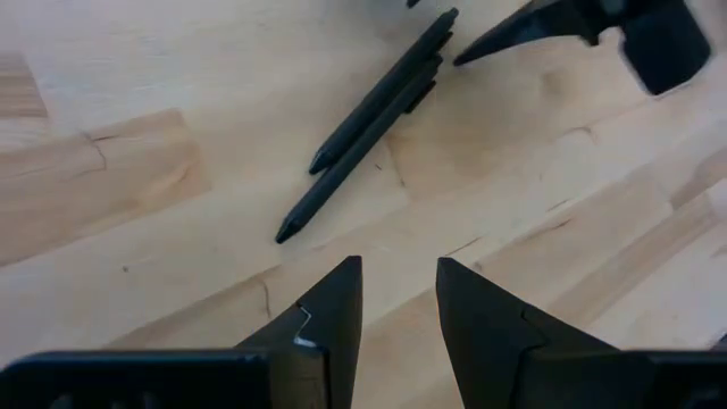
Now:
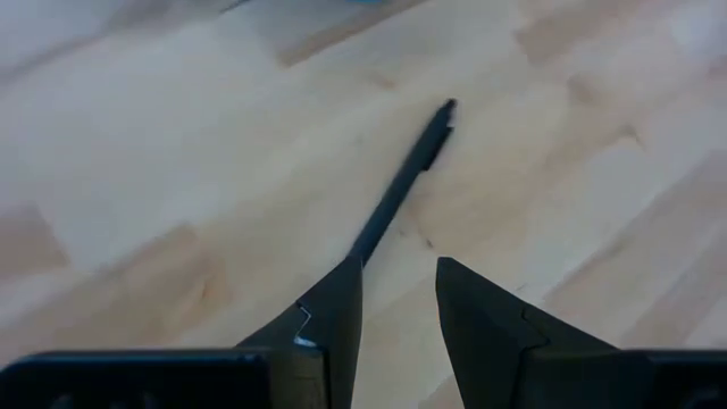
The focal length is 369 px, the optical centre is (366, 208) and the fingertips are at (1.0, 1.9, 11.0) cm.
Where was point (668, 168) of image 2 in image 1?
[613, 167]
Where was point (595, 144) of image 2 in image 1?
[557, 133]
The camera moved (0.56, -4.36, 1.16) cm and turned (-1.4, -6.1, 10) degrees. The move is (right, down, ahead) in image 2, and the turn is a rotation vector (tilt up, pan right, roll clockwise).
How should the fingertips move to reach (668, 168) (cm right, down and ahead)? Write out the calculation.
In image 1: (613, 167)
Lens distortion: small
With the camera's turn undone = (613, 167) rotated by (1.4, 6.1, -10) degrees = (663, 105)
Disparity in y = 105 - 168 = -63 px
Pixels from centre = 105 - 208 = -103 px
Depth = (focal length × move down - pixels from centre × move ahead) / disparity = (369 × (-4.36) - (-103) × 1.16) / (-63) = (-1608.84 - (-119.48)) / (-63) = -1489.36 / (-63) = 23.6 cm
Right of the camera ≈ 19.6 cm
Down from the camera ≈ -2.6 cm
Offset = (right, down, depth) - fingertips = (19.6, -2.6, 23.6) - (1.0, 1.9, 11.0) = (18.6, -4.5, 12.6) cm
Between the fingers? no
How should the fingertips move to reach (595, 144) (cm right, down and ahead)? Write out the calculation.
In image 1: (557, 133)
Lens distortion: small
With the camera's turn undone = (557, 133) rotated by (1.4, 6.1, -10) degrees = (593, 81)
Disparity in y = 81 - 144 = -63 px
Pixels from centre = 81 - 208 = -127 px
Depth = (focal length × move down - pixels from centre × move ahead) / disparity = (369 × (-4.36) - (-127) × 1.16) / (-63) = (-1608.84 - (-147.32)) / (-63) = -1461.52 / (-63) = 23.2 cm
Right of the camera ≈ 14.6 cm
Down from the camera ≈ -4.0 cm
Offset = (right, down, depth) - fingertips = (14.6, -4.0, 23.2) - (1.0, 1.9, 11.0) = (13.6, -5.9, 12.2) cm
Between the fingers? no
